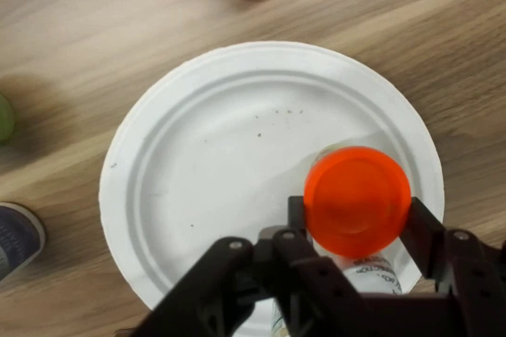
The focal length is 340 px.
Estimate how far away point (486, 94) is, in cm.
22.1
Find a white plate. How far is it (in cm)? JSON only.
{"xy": [226, 130], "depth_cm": 22.0}
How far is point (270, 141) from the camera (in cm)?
22.4
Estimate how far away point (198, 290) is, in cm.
9.4
